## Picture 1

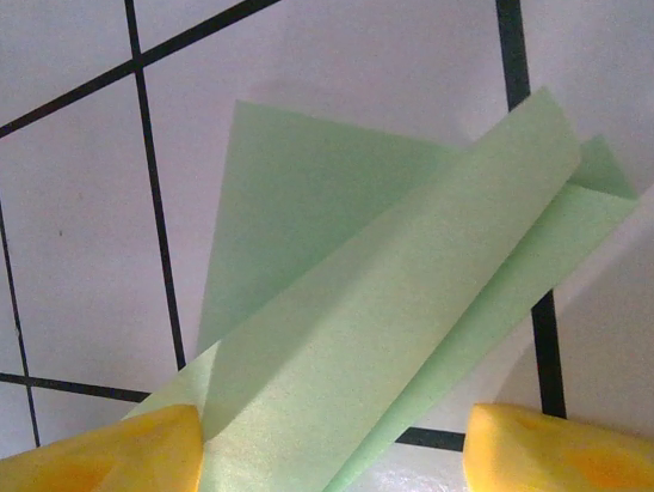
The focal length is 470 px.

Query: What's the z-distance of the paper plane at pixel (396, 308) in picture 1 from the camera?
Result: 8.8 centimeters
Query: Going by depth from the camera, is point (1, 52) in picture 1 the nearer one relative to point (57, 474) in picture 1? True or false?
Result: false
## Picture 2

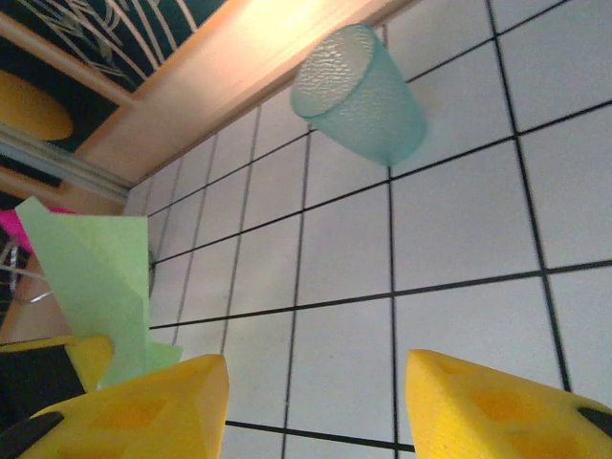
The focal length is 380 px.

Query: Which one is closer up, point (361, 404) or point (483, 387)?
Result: point (483, 387)
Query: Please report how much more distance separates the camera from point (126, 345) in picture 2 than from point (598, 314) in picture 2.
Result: 6.4 centimeters
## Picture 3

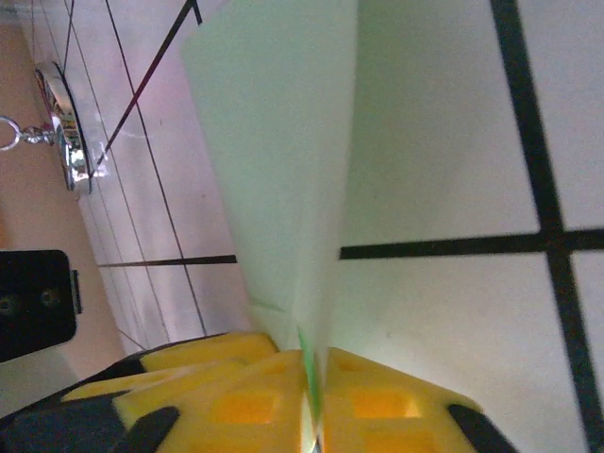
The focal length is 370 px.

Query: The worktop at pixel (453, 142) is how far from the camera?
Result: 7.3 centimeters
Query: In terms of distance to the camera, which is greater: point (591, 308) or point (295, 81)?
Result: point (295, 81)
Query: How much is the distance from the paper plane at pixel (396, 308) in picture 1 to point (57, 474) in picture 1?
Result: 6.1 centimeters
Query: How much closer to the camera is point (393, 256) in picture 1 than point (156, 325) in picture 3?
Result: 25.1 centimeters
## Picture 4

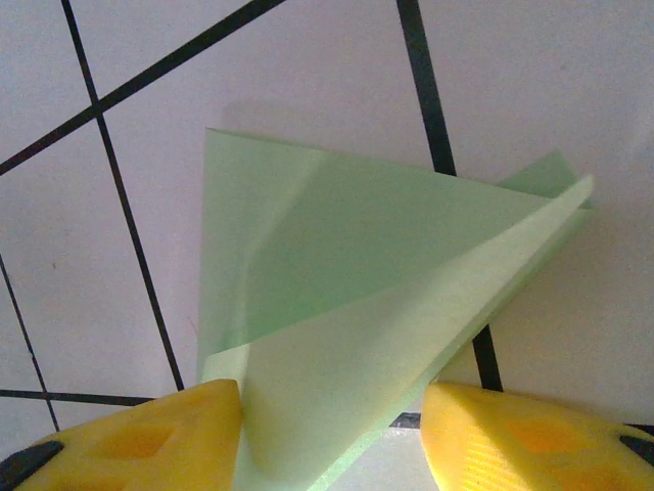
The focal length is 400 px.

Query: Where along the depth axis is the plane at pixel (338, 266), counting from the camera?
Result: 9.3 centimeters
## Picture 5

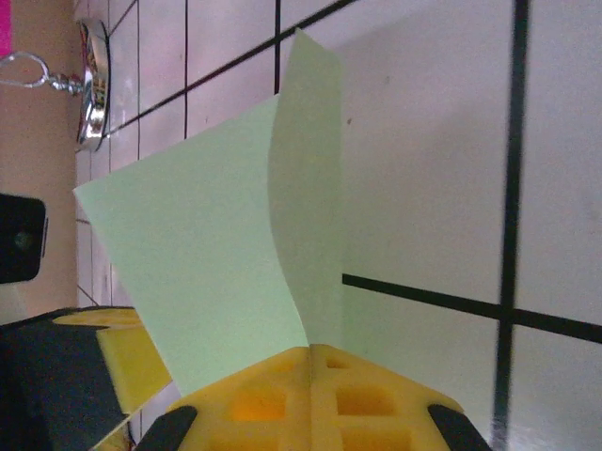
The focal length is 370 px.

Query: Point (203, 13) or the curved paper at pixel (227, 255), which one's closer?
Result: the curved paper at pixel (227, 255)
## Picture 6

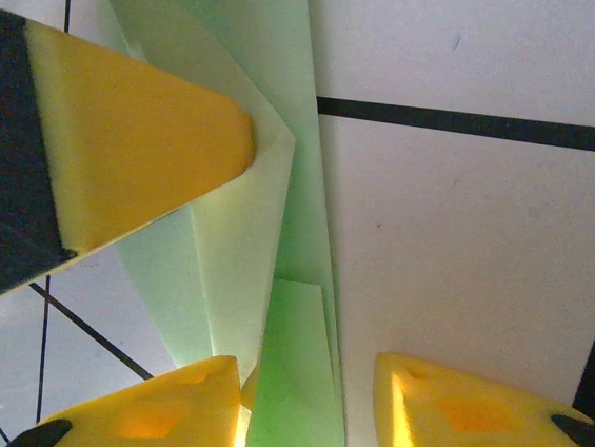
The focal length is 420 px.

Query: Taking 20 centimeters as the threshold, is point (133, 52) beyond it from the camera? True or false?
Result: false
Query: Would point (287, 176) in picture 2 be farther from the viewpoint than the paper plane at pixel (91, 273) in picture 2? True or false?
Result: true
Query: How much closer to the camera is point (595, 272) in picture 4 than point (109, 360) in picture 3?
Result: 52.2 centimeters
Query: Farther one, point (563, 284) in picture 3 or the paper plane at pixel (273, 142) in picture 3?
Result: the paper plane at pixel (273, 142) in picture 3
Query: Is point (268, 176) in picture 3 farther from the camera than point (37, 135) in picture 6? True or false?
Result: true
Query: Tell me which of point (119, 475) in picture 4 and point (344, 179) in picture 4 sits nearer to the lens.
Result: point (119, 475) in picture 4
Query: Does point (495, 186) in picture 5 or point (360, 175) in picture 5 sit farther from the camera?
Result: point (360, 175) in picture 5
